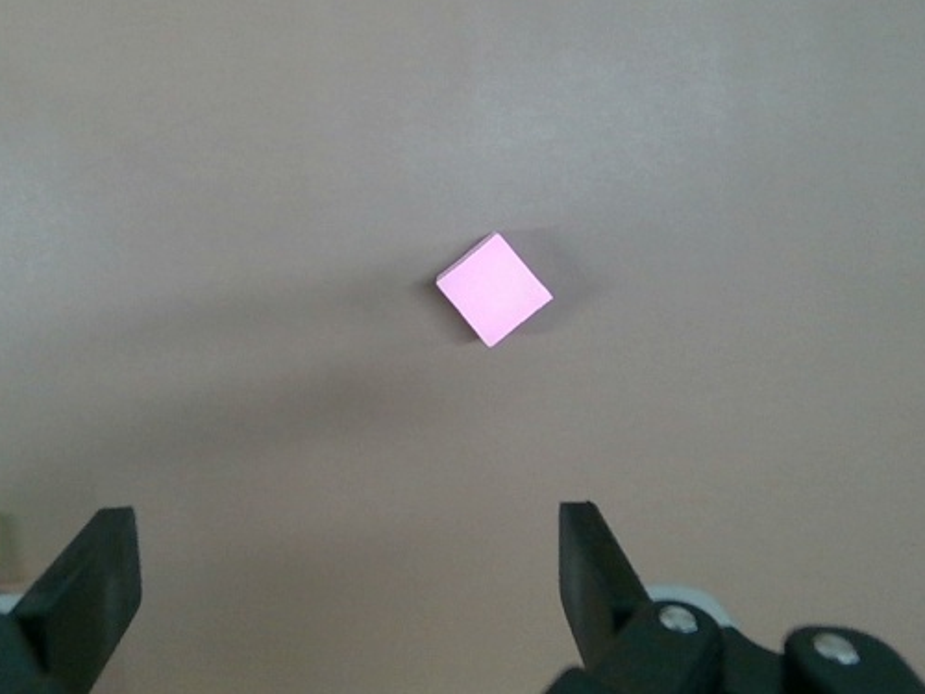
* **loose pink block position in the image:** (493, 289)
